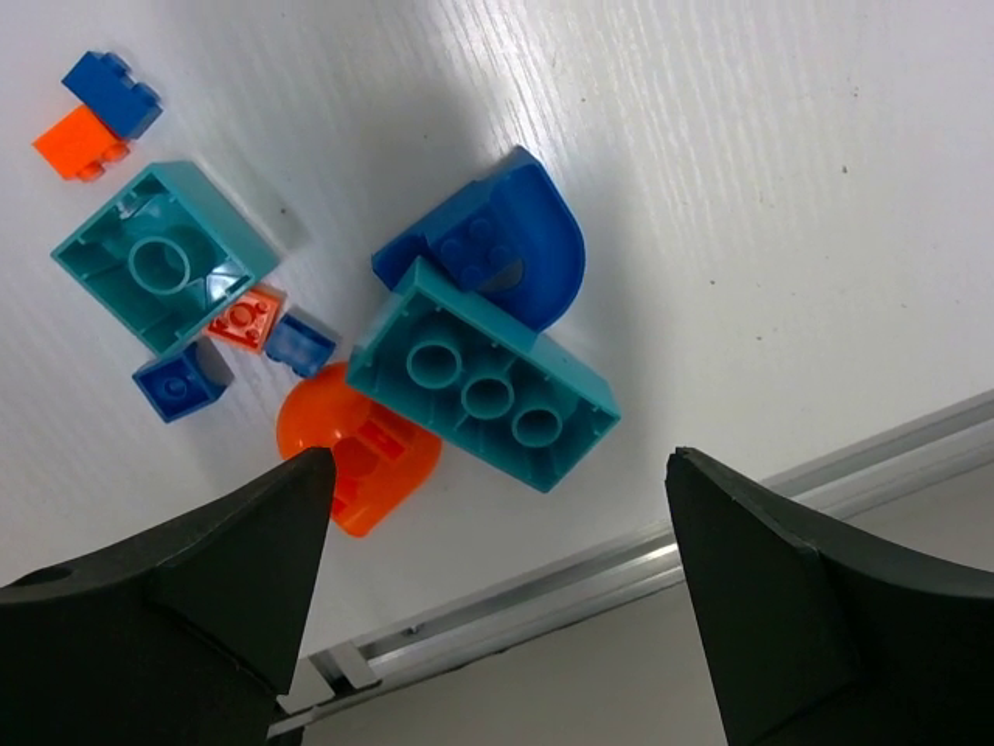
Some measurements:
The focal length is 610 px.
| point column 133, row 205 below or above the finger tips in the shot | above |
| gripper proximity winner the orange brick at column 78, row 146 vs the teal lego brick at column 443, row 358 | teal lego brick |
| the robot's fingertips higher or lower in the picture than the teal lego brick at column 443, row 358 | lower |
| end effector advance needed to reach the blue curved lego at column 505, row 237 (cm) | 3.7 |
